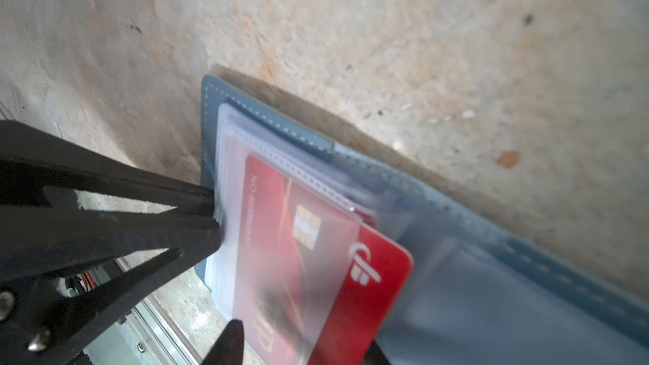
**Question:** Is the card holder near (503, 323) left or right of the gripper, and by how much? No need to be exact.
**Answer:** Right: 0.05m.

**Question:** what's the in-plane offset to the red VIP card from the tool tip's line
No need to be exact.
**Answer:** Right: 0.01m / up: 0.03m.

**Question:** camera to the card holder distance pls
No need to be exact.
**Answer:** About 0.06m.

**Question:** Which vertical adjustment, up or down in the camera picture, aims the jaws straight at the card holder?
**Answer:** Up.

